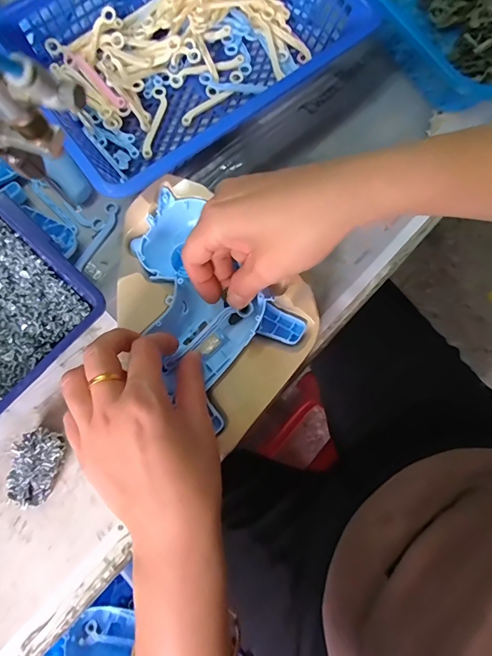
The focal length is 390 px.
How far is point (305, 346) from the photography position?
30.6 centimetres

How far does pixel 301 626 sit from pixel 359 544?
130 mm

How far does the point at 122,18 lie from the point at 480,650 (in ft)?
1.764

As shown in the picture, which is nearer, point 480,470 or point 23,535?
point 23,535

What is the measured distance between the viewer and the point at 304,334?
0.308m

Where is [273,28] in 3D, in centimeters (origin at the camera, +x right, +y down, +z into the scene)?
(2.8, -30.3, 36.7)

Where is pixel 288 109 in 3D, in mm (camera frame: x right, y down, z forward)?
(42, -218, 370)

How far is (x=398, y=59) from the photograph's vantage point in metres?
0.370

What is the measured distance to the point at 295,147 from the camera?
0.373 metres

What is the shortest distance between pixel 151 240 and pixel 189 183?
2.22 inches

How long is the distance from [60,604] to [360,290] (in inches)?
13.43

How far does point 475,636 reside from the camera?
0.695ft

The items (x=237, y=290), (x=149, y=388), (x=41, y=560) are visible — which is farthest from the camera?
(x=41, y=560)

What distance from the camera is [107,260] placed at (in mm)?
347

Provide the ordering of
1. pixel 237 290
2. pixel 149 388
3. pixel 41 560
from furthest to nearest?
pixel 41 560 > pixel 237 290 > pixel 149 388

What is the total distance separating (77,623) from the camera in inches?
21.50

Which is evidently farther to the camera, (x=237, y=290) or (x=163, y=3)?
(x=163, y=3)

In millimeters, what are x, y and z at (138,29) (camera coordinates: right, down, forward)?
(-106, -295, 351)

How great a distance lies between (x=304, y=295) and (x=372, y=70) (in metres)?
0.264

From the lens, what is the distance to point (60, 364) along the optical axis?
326 millimetres

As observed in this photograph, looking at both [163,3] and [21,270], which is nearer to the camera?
[21,270]

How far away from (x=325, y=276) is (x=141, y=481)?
0.741 feet

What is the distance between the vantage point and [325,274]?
0.351 meters
